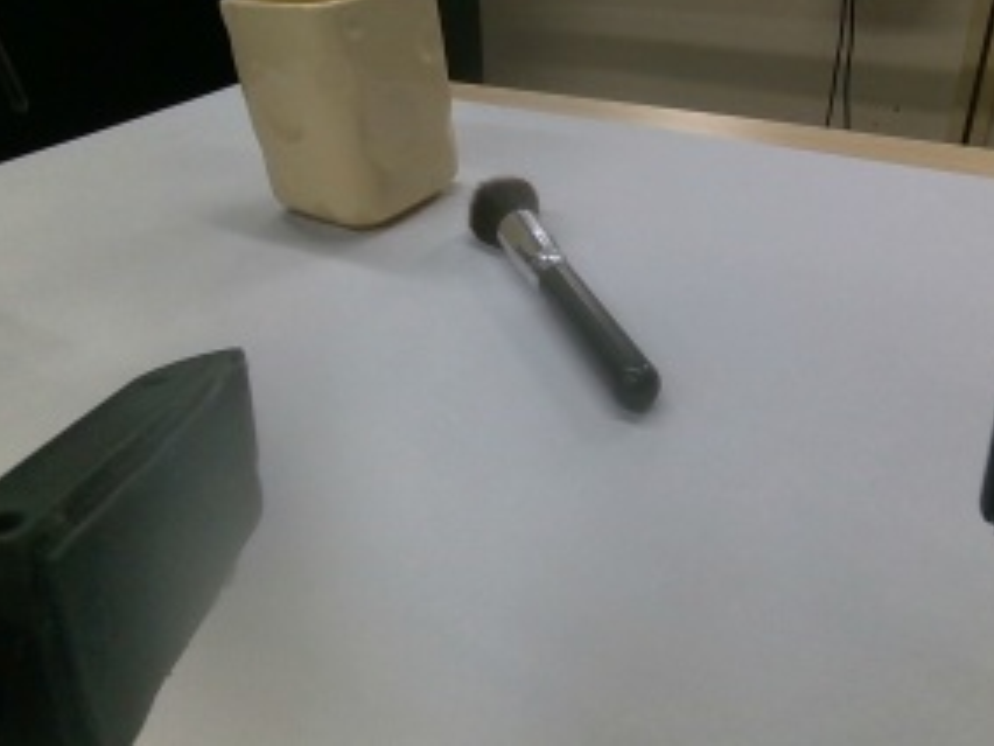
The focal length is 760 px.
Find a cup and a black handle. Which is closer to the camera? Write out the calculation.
Cup: at (334, 33), depth ~ 32.8 cm
Black handle: at (631, 376), depth ~ 24.6 cm
Compare the depths: 24.6 < 32.8
Answer: black handle
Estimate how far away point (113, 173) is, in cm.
48.6
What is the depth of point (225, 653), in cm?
18.6
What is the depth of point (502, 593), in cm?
19.5
